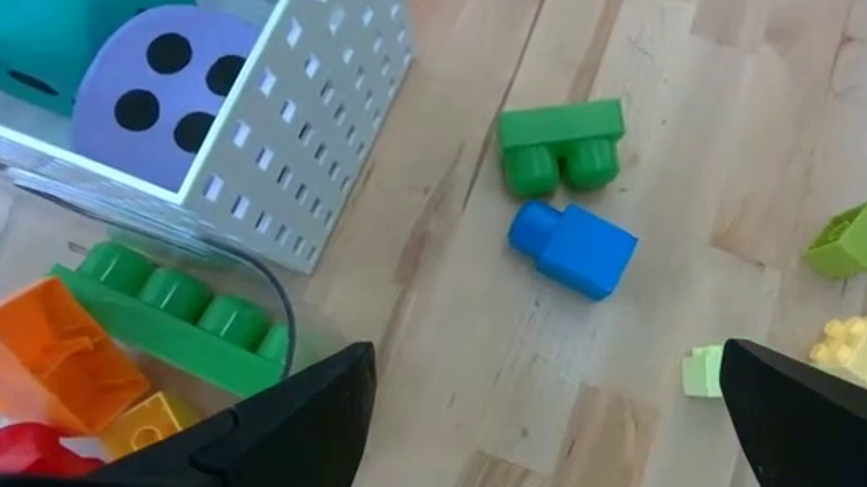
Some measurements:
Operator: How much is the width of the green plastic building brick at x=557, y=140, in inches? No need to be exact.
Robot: 2 in
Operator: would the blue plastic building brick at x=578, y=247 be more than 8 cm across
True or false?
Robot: false
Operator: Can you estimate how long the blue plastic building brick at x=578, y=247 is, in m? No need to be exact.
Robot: 0.06 m
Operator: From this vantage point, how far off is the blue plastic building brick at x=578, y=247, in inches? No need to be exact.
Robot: 10 in
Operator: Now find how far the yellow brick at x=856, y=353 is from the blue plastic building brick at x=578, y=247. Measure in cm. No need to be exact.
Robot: 14 cm
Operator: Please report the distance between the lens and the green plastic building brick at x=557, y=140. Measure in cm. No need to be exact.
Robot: 26 cm
